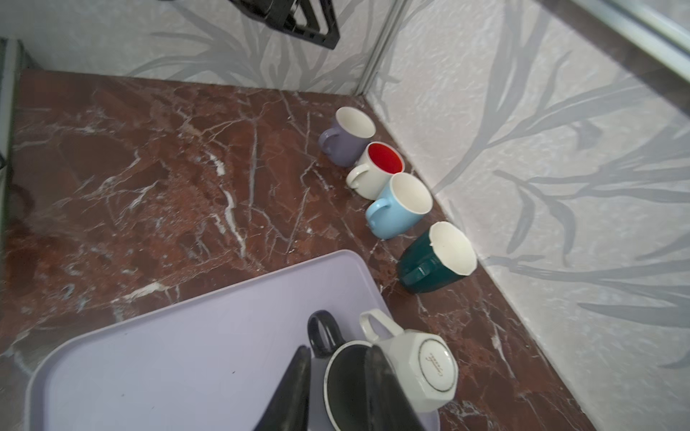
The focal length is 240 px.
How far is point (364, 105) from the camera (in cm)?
72.7
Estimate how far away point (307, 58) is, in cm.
64.2
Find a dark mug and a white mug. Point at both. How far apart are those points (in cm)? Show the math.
Dark mug: pixel (343, 141), depth ≈ 48.3 cm
White mug: pixel (375, 180), depth ≈ 47.0 cm
Gap in the image plane ≈ 9.6 cm
Depth gap = 48.3 - 47.0 = 1.3 cm
Distance = √(gap in the image plane² + depth gap²) = √(9.6² + 1.3²) = 9.7 cm
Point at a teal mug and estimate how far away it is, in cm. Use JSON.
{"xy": [437, 261], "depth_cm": 34.6}
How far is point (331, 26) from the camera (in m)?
0.241
